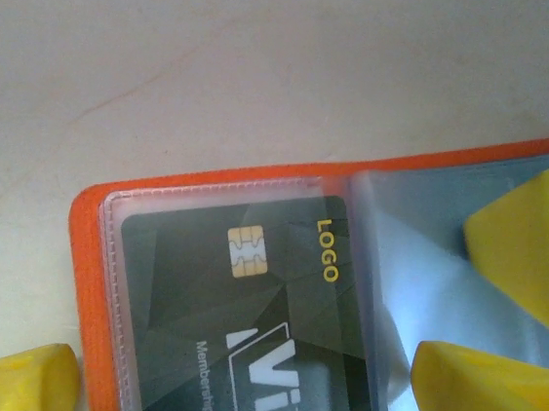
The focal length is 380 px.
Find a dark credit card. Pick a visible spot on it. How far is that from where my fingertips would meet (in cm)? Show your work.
Where the fingertips would meet: at (243, 363), depth ≈ 9.4 cm
Dark credit card: at (251, 354), depth ≈ 8.7 cm
Forward = object depth − fingertip depth = 8.7 − 9.4 = -0.7 cm
Right of the fingertips ≈ 0.2 cm
Down from the fingertips ≈ -0.4 cm
Distance = √(forward² + right² + down²) = √((-0.7)² + 0.2² + (-0.4)²) = 0.8 cm
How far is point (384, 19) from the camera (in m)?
0.117
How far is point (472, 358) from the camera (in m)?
0.079
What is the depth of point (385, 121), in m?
0.114
